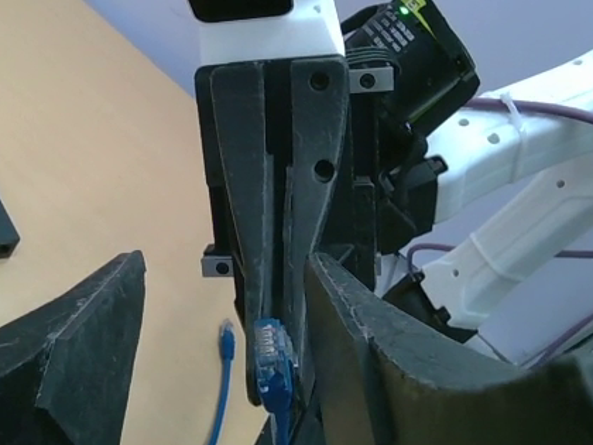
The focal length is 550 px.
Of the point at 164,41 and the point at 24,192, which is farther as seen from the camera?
the point at 164,41

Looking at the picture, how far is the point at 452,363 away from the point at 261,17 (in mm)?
181

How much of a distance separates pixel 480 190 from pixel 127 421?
30.5 centimetres

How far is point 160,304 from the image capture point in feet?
1.697

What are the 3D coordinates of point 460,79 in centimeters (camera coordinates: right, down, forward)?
(8.5, -7.4, 29.1)

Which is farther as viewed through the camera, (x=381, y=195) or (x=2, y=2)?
(x=2, y=2)

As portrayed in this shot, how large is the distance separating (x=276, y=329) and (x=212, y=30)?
0.422 feet

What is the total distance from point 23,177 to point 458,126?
1.292 feet

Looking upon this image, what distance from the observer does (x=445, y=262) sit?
0.545 m

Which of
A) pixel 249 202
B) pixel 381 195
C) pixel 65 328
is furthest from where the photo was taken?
pixel 381 195

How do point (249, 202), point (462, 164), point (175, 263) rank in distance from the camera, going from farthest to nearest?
point (175, 263), point (462, 164), point (249, 202)

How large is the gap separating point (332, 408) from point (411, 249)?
762 mm

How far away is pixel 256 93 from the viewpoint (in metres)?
0.208

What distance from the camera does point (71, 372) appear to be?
87 mm

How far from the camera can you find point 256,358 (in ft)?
0.533

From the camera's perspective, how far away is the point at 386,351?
0.081 m

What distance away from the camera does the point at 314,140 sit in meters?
0.204

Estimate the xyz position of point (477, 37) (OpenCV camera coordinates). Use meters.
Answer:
(0.241, -0.248, 0.750)

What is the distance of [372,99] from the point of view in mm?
229

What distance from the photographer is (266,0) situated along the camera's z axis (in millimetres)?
214

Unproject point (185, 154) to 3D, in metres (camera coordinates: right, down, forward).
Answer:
(-0.150, -0.091, 0.732)

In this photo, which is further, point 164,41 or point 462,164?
point 164,41

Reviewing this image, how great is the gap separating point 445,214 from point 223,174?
0.199 m
